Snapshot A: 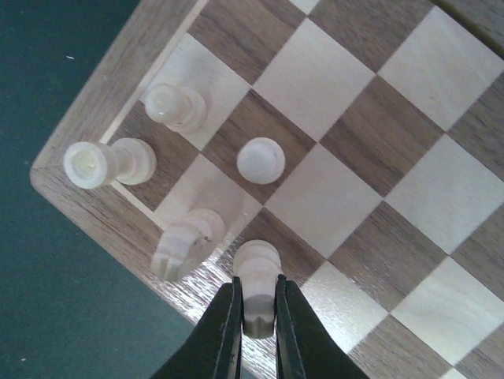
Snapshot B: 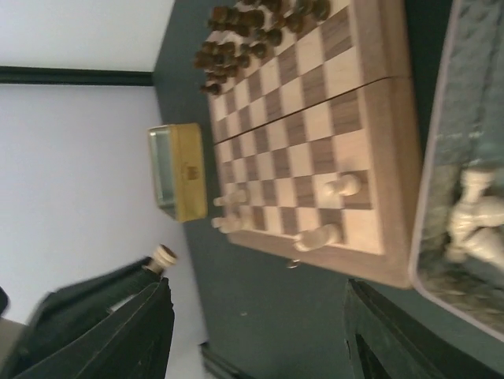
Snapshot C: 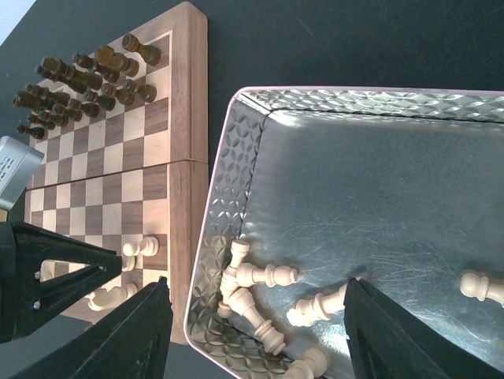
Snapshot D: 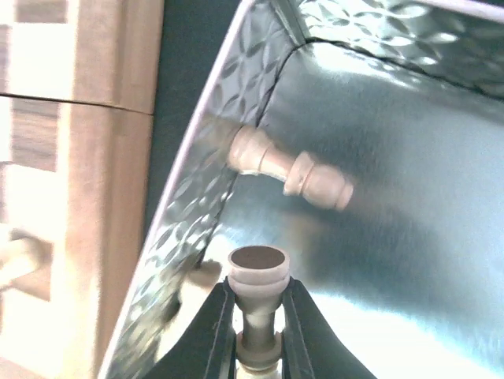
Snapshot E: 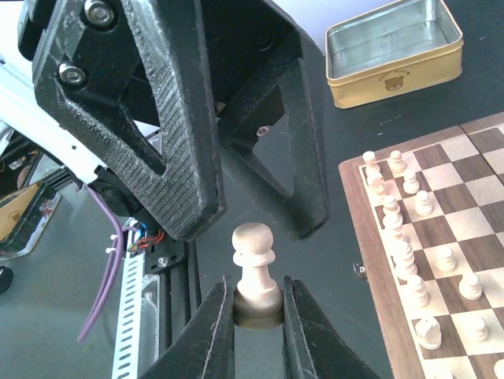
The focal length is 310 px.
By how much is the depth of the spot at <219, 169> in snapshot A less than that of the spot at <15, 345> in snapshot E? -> 15.1 in
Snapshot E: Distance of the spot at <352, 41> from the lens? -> 23.1 in
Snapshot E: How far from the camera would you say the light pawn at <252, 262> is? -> 3.5 in
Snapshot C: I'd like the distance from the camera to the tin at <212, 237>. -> 8.3 in
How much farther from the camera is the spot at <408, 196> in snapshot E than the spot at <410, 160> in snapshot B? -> 4.8 in
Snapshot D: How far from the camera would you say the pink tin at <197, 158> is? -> 3.3 in
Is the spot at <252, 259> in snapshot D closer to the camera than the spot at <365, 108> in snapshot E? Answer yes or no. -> Yes
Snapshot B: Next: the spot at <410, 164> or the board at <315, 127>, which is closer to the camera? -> The spot at <410, 164>
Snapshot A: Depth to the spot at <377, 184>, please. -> 4.2 in
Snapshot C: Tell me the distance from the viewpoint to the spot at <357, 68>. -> 8.1 in
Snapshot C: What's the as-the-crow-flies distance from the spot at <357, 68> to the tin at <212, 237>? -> 5.9 in
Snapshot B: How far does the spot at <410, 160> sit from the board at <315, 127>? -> 3.3 in
